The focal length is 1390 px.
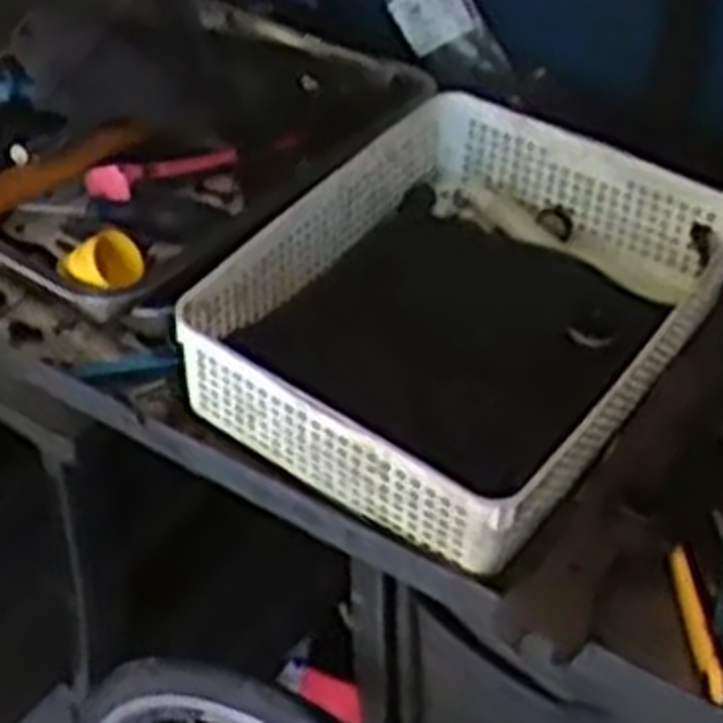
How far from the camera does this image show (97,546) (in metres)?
1.150

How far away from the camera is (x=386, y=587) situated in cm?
88.6

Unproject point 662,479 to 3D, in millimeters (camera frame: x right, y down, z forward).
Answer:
(174, 67, 851)

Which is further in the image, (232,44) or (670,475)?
(232,44)

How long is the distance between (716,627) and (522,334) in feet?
0.804

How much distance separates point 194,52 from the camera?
3.382 ft

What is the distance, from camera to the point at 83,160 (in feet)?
3.104

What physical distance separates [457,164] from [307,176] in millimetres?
138

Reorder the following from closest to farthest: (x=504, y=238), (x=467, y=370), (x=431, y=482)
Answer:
(x=431, y=482), (x=467, y=370), (x=504, y=238)

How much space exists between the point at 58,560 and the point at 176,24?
0.469 meters

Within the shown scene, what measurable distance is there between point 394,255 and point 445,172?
129 mm

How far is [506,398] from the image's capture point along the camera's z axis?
2.988ft

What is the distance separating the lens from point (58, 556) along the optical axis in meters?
1.180

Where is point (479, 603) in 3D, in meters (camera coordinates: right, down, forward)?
(0.063, 0.132, 0.798)

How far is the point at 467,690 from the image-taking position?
2.967ft

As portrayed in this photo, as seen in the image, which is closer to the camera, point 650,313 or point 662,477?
point 662,477

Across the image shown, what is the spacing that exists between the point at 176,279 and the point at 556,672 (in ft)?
1.162

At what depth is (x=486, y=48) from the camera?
3.703 ft

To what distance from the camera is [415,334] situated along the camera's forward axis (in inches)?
36.74

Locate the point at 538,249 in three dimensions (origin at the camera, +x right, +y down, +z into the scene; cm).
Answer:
(12.8, -8.2, 103.3)

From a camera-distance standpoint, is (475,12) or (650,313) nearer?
(650,313)

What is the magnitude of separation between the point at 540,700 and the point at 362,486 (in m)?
0.161

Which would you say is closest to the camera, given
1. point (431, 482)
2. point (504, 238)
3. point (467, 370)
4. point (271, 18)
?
point (431, 482)
